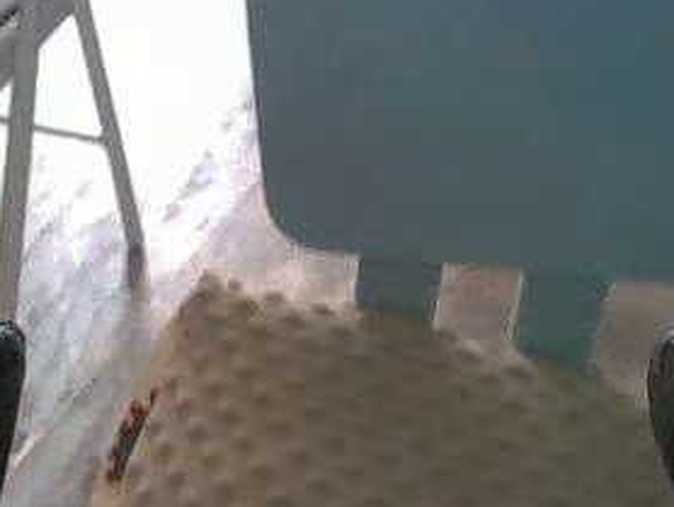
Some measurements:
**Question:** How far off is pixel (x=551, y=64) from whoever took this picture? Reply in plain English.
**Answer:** Roughly 47 cm.

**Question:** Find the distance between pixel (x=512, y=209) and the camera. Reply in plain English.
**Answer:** Roughly 51 cm from the viewpoint.

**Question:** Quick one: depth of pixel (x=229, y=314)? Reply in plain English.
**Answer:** The camera is 54 cm from pixel (x=229, y=314).

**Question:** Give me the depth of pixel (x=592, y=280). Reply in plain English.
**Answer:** 54 cm, roughly.

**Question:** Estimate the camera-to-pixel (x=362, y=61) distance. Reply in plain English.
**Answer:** Roughly 48 cm from the viewpoint.

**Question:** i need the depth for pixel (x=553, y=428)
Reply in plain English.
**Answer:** About 51 cm from the camera.

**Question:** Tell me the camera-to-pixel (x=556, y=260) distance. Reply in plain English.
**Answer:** The camera is 53 cm from pixel (x=556, y=260).

